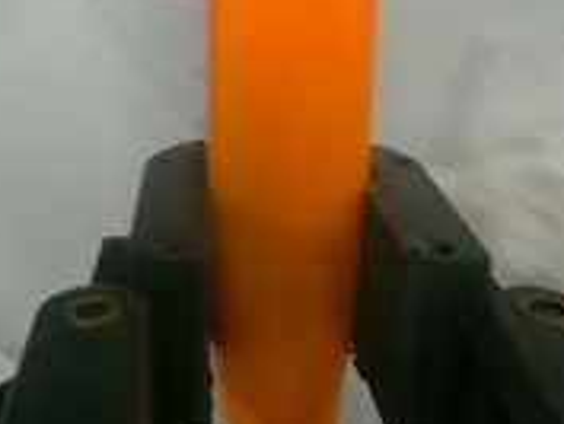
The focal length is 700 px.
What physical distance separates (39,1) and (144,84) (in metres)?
0.046

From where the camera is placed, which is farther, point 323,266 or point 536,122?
point 536,122

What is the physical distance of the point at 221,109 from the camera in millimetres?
88

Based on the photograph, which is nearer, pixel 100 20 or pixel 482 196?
pixel 482 196

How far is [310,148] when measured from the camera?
3.50 inches

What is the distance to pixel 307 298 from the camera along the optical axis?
0.307 ft

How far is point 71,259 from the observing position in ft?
0.566

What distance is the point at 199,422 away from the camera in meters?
0.081

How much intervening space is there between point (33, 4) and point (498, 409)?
0.569 ft

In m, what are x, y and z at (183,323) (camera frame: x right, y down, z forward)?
(-0.011, 0.012, 0.078)

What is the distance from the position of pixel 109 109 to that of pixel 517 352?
0.138m

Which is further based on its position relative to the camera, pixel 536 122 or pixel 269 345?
pixel 536 122

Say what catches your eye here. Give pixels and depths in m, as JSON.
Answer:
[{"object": "orange handle", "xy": [291, 20], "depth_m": 0.085}]

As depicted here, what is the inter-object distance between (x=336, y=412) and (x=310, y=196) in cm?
3.2

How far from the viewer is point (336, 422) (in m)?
0.102

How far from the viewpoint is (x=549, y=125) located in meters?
0.162

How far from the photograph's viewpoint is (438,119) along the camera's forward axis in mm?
167

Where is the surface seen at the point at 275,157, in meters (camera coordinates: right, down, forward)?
(-0.001, -0.007, 0.089)
